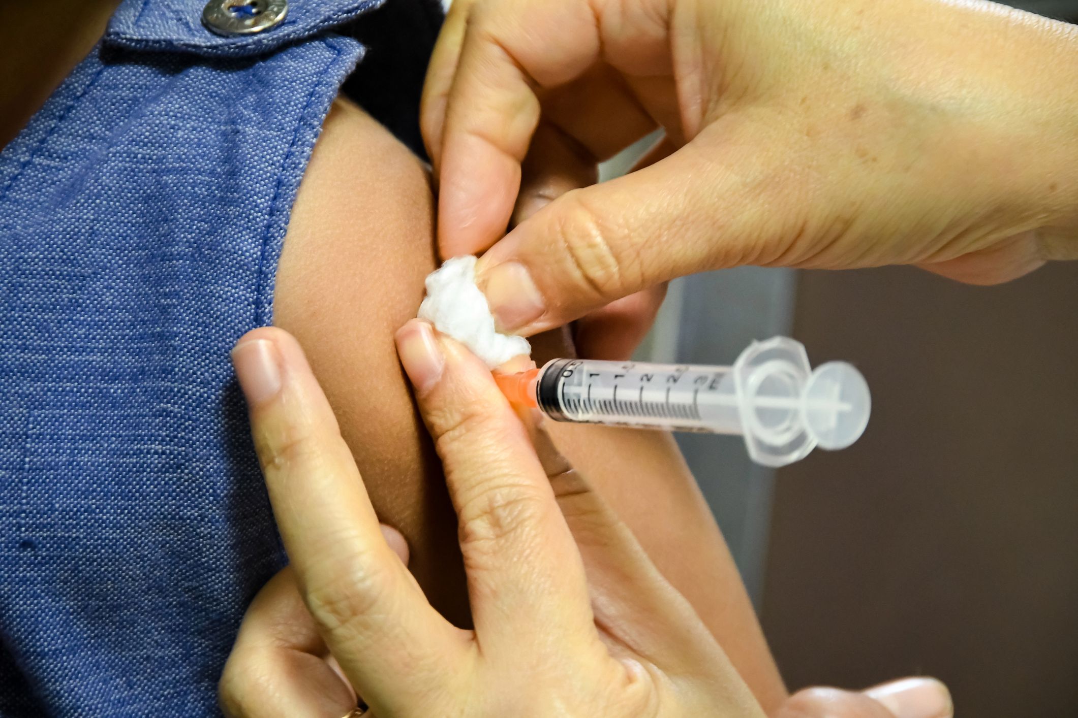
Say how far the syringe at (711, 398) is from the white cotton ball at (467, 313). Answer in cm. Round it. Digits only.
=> 5
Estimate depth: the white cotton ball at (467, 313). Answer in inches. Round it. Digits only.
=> 8
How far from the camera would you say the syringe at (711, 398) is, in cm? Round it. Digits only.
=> 19
